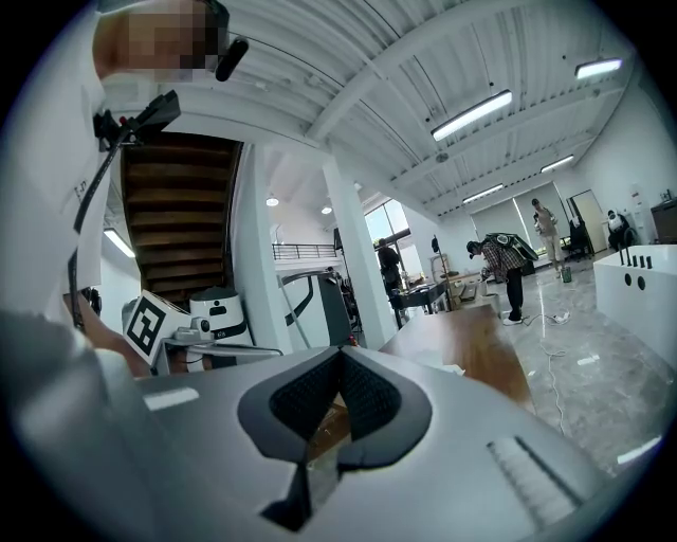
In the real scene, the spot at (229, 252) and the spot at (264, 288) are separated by 2.1 metres, point to point.
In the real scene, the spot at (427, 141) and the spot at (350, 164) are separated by 1.3 metres, point to point.
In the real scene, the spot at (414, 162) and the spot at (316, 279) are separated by 2.7 metres, point to point.
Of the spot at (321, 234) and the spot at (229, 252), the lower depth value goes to the spot at (229, 252).
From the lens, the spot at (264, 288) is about 1.1 metres away.
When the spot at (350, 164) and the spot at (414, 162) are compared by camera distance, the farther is the spot at (414, 162).
